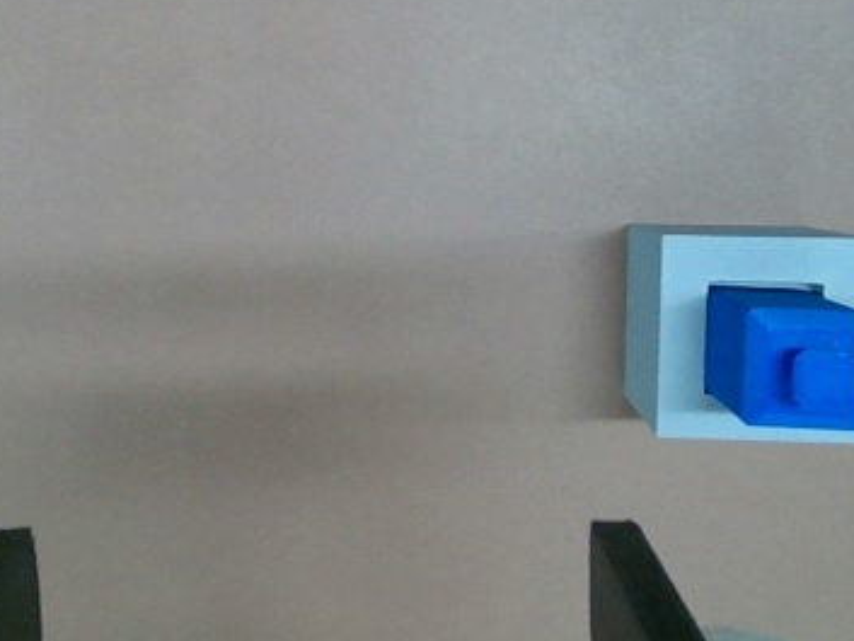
Please estimate the fingertips' distance from the small bright-blue plastic block.
[A] 16 cm
[B] 10 cm
[C] 26 cm
-> C
